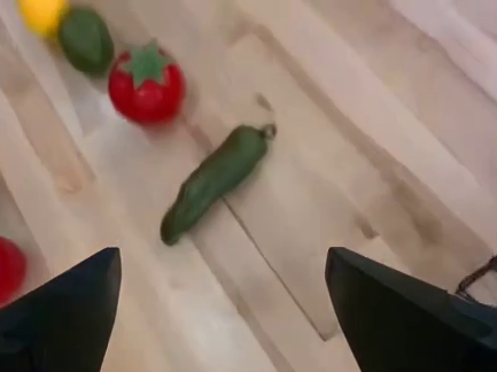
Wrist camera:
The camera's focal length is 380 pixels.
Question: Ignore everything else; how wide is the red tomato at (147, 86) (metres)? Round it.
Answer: Maybe 0.06m.

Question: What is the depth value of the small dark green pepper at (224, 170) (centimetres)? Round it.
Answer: Around 31cm.

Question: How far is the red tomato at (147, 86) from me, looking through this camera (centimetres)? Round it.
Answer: The camera is 31cm from the red tomato at (147, 86).

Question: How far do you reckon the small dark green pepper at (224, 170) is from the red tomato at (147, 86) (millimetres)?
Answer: The distance is about 93mm.

